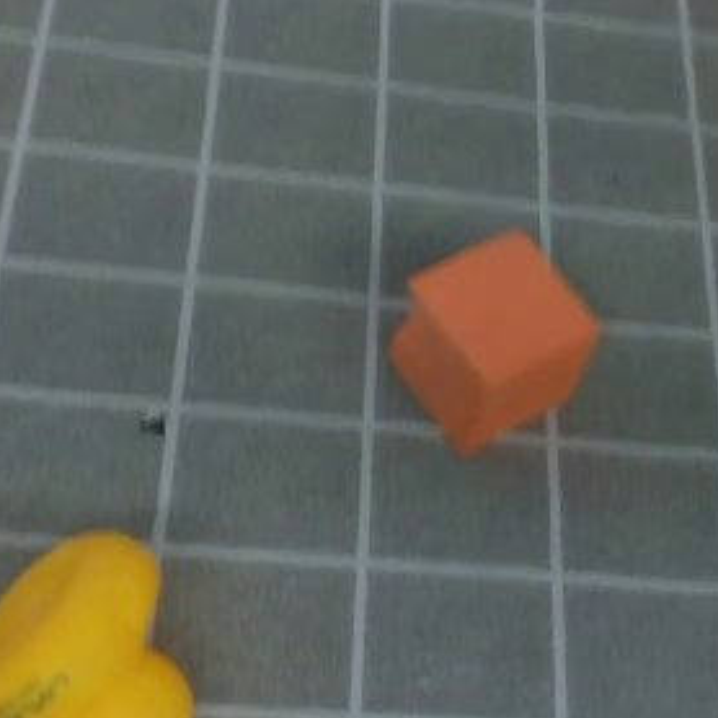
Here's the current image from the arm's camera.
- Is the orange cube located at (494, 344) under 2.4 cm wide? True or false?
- False
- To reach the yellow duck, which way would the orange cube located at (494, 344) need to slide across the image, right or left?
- Left
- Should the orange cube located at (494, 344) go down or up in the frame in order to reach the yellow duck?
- Down
